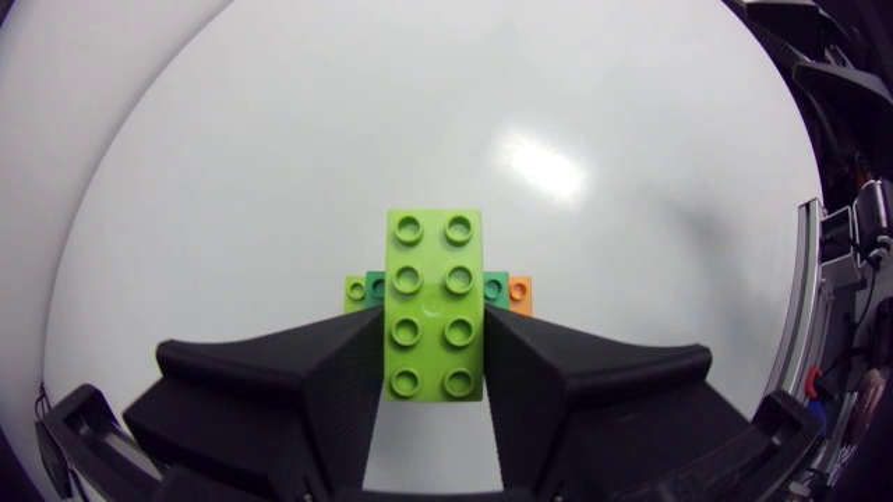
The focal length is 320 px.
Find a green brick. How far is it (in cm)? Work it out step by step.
Pixel: (436, 239)
Opposite edges: (385, 305), (483, 305)
Apparent size = 483 - 385 = 98 px
Actual size ~ 3.0 cm
Depth = focal length * actual size / apparent size = 320 * 3.0 / 98 = 9.8 cm
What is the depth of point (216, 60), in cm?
29.1
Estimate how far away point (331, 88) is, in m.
0.254
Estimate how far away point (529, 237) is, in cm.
20.6
